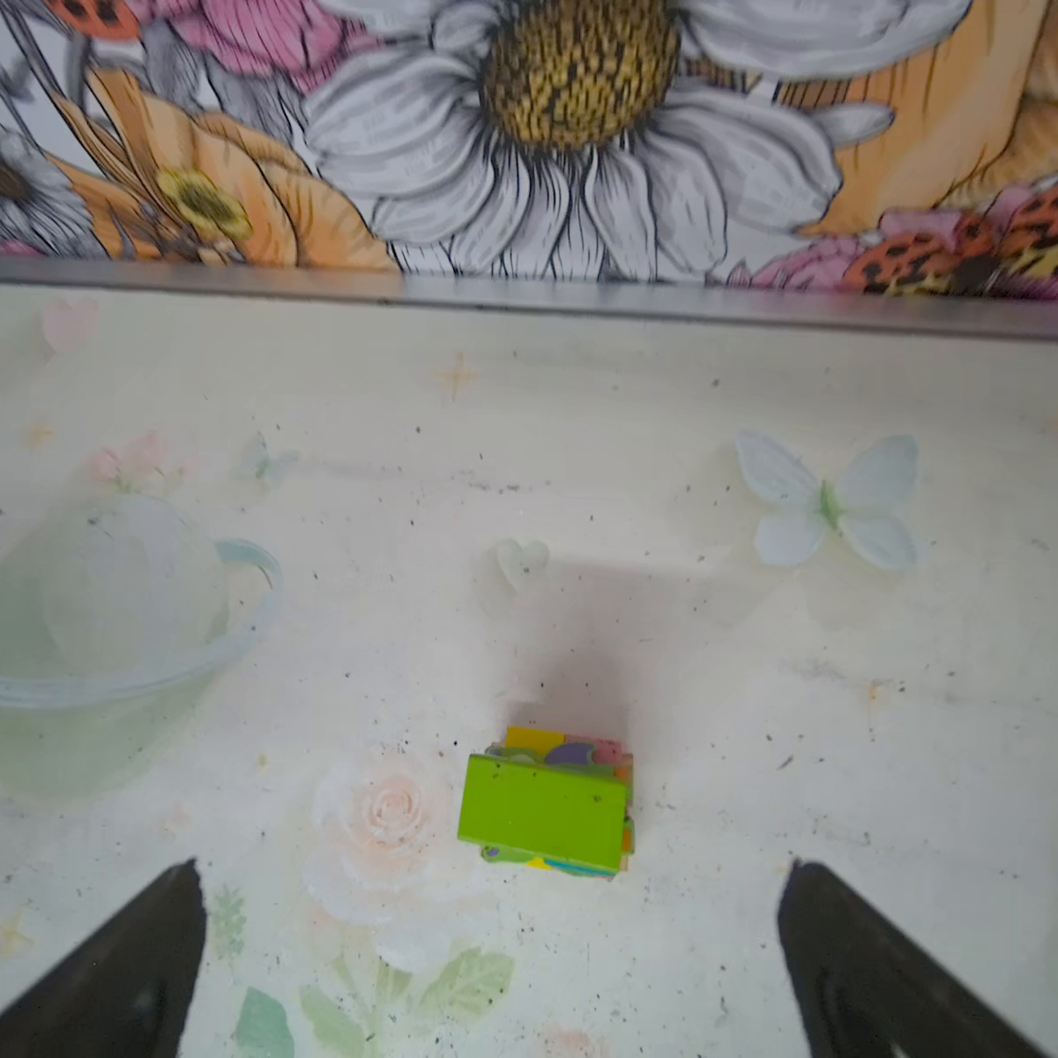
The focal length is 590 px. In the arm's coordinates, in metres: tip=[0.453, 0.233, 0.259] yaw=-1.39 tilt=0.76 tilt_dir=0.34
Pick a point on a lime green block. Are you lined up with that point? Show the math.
Lime green block: at (536, 809)
Where the gripper would land if lowered vertically: (543, 807)
Error right in the image: about -0.003 m
Error up in the image: about -0.001 m
Image right, in the arm's axes = (cos(yaw), sin(yaw)) = (cos(-1.39), sin(-1.39)) = (0.180, -0.984)
Image up, in the arm's axes = (-sin(yaw), cos(yaw)) = (0.984, 0.180)
Move = error right * image right + error up * image up = -0.003 * (0.180, -0.984) + (-0.001) * (0.984, 0.180) = (-0.002, 0.003) m
Goal = tip + move = (0.453, 0.233) + (-0.002, 0.003) = (0.451, 0.236) m
Distance to move = sqrt((-0.002)^2 + 0.003^2) = 0.004 m
Lined up (within 0.02 m)? 0.004 < 0.02, so yes
